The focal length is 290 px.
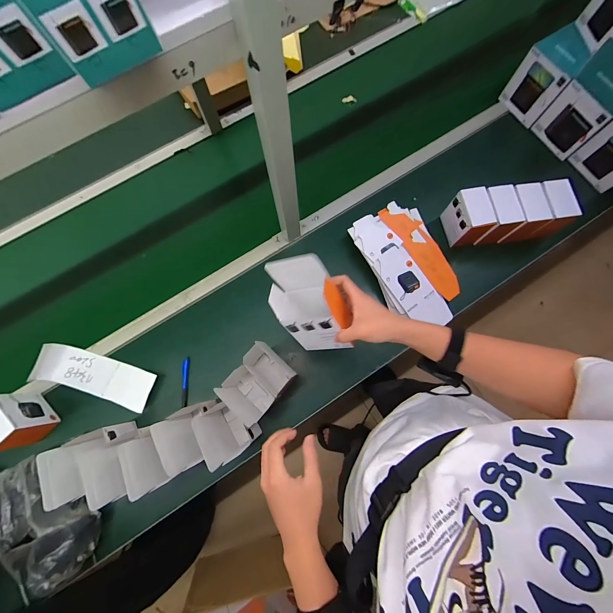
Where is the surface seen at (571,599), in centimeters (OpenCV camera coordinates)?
(16.2, 17.9, 17.6)

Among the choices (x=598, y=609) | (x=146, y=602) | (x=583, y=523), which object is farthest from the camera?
(x=146, y=602)

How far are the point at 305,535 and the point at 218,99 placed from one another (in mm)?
1005

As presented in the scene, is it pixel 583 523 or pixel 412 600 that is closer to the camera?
pixel 583 523

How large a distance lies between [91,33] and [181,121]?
0.789 m

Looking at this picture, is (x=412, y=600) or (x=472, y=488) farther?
(x=472, y=488)

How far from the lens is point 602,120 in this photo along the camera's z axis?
2.235 feet

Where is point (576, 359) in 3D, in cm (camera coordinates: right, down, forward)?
(31.8, 6.2, 33.8)

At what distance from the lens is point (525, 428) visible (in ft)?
0.981

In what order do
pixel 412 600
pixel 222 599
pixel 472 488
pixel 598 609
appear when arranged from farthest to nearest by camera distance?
1. pixel 222 599
2. pixel 472 488
3. pixel 412 600
4. pixel 598 609

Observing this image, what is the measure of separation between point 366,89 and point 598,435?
1.020m

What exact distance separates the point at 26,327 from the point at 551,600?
1.262 metres

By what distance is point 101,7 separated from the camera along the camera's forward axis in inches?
9.65

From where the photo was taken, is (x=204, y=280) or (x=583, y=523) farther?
(x=204, y=280)

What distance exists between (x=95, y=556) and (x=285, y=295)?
689mm

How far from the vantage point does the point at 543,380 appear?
1.264ft

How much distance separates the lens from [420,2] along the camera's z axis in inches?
37.89

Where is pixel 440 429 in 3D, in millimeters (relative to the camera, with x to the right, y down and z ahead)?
(187, 172, 401)

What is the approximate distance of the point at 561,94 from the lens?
0.725 metres

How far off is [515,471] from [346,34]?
49.05 inches

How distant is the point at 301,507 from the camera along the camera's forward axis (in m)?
0.386

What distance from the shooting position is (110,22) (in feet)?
0.837

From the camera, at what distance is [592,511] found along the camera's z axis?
7.80 inches
